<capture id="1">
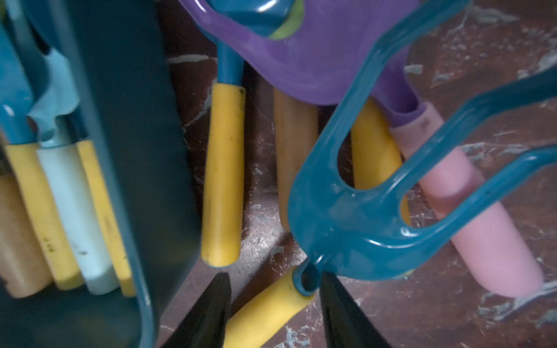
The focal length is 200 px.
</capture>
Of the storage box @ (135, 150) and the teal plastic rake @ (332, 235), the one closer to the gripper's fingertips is the teal plastic rake.
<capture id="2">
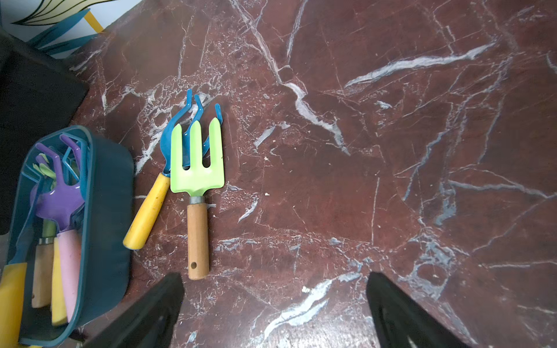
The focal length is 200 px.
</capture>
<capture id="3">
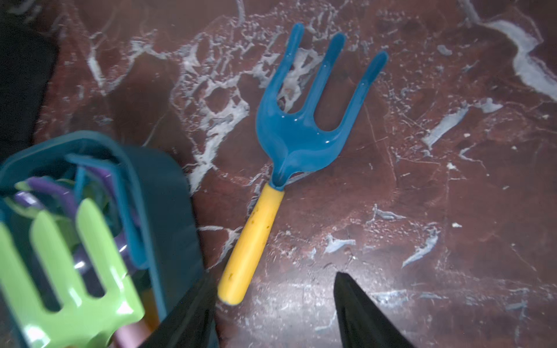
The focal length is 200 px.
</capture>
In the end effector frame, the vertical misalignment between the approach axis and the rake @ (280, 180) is 1.4 cm up.
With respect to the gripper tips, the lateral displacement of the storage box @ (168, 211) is 8.2 cm left.
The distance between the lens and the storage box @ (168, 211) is 15.2 cm.
